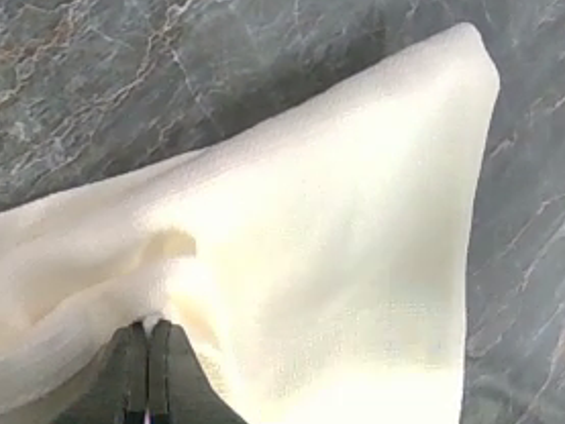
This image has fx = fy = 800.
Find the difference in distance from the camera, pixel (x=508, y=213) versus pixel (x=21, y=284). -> 0.13 meters
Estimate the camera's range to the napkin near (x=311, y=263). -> 0.21 meters
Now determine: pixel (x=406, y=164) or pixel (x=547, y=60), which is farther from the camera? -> pixel (x=547, y=60)
